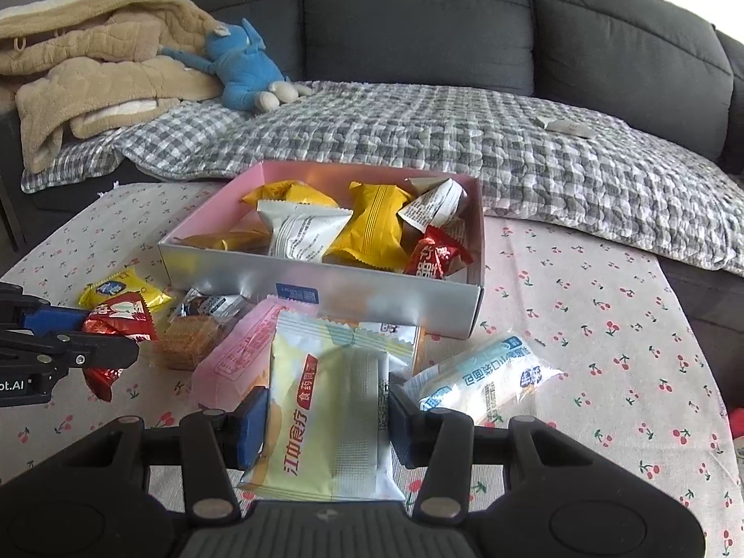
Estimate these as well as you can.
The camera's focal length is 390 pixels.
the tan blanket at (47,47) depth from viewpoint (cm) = 58.1
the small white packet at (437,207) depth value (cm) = 31.9
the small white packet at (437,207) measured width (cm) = 3.2
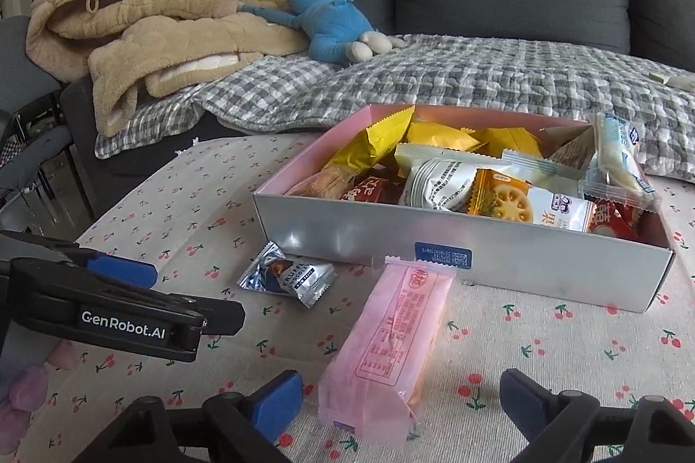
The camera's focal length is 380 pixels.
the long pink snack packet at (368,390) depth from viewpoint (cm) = 13.6
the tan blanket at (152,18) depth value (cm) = 52.9
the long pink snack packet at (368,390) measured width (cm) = 3.3
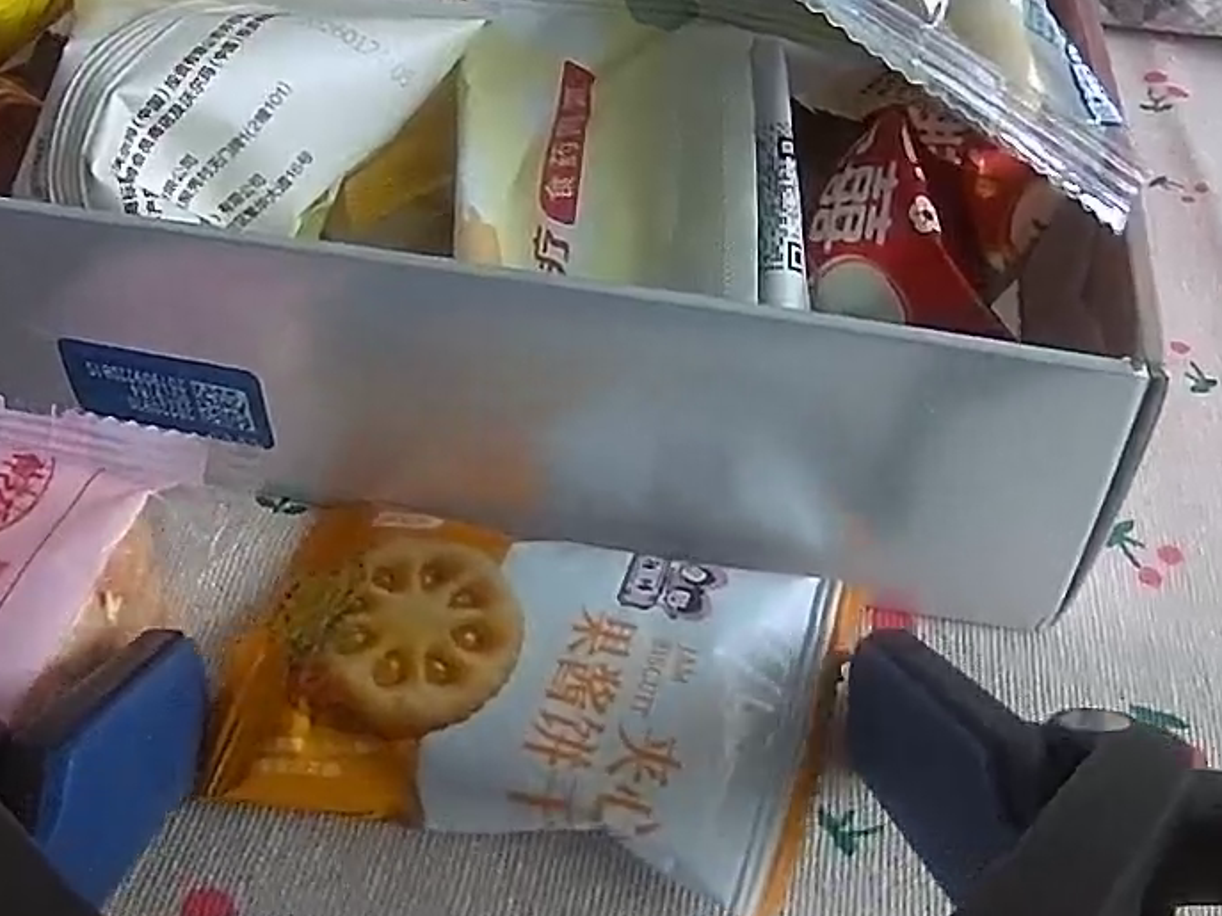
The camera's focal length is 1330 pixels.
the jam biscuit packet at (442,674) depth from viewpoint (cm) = 14.5
